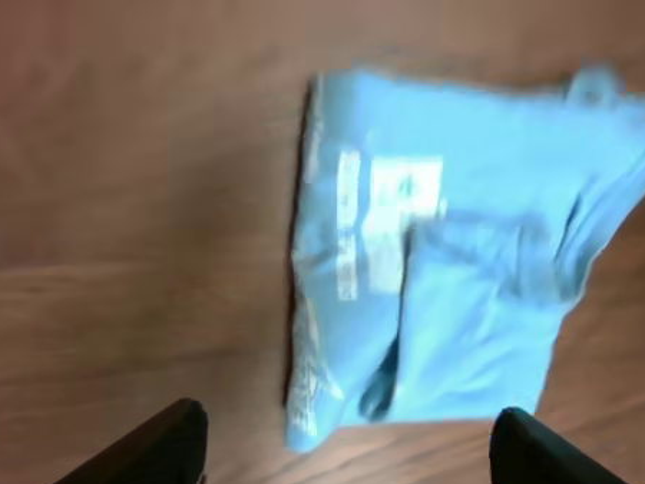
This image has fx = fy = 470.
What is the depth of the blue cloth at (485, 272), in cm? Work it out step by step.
True size ≈ 23.2 cm
Edge pixels: (485, 90), (485, 417)
Apparent size = 417 - 90 = 327 px
Depth = focal length * true size / apparent size = 470 * 23.2 / 327 = 33.3 cm
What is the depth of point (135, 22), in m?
0.288
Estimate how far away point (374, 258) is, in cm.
30.0
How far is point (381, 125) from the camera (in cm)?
28.1
